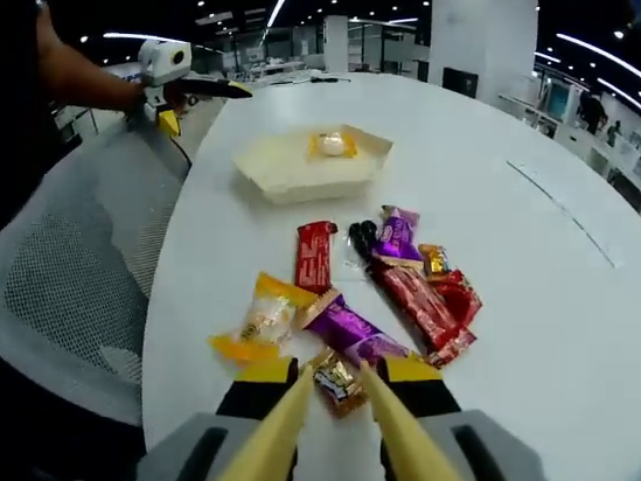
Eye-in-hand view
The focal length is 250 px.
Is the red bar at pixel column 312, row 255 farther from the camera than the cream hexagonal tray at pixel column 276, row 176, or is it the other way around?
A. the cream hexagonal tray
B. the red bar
A
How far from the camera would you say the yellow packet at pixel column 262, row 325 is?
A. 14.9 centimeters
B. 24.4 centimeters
A
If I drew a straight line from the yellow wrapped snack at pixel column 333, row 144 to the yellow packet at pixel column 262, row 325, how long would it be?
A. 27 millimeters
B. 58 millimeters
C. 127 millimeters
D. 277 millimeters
D
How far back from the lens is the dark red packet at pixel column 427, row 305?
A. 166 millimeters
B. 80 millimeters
A
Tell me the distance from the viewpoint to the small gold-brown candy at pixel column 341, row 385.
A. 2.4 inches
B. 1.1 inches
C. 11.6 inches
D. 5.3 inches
D
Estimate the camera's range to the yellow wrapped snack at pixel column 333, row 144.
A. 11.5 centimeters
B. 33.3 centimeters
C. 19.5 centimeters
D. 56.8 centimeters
B
